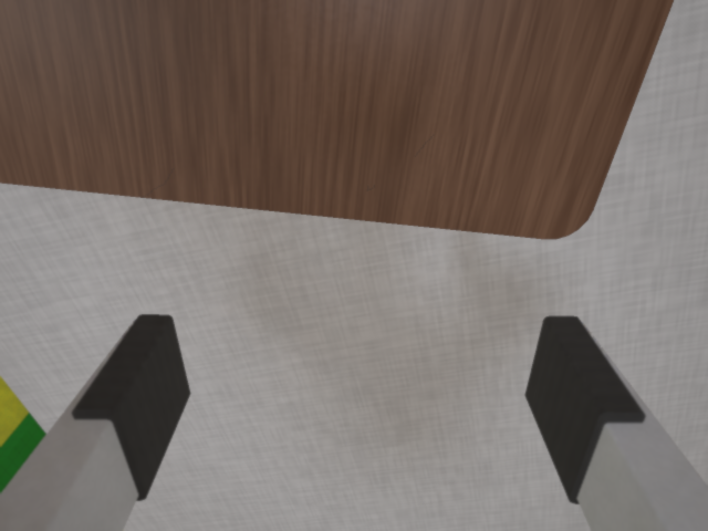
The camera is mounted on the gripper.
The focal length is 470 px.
<question>Work out how far the surface at (246, 340) is from the camera's viewpoint.</question>
<answer>Maybe 238 millimeters.</answer>
<question>Work out how far the surface at (659, 100) is from the camera's viewpoint.</question>
<answer>Maybe 174 millimeters.</answer>
<question>Work out how far the surface at (391, 464) is from the camera's viewpoint.</question>
<answer>Maybe 282 millimeters.</answer>
<question>Work out how far the surface at (230, 96) is from the camera's viewpoint.</question>
<answer>Maybe 178 millimeters.</answer>
<question>Work out how far the surface at (356, 318) is from the camera's viewpoint.</question>
<answer>Maybe 229 millimeters.</answer>
<question>Work out how far the surface at (254, 271) is from the camera's viewpoint.</question>
<answer>Maybe 217 millimeters.</answer>
<question>Not the pixel distance, the real one: how far is the surface at (521, 68) from the surface at (254, 271)?</question>
<answer>That's roughly 139 millimeters.</answer>
<question>Work out how far the surface at (521, 68) is from the camera's viewpoint.</question>
<answer>Close to 170 millimeters.</answer>
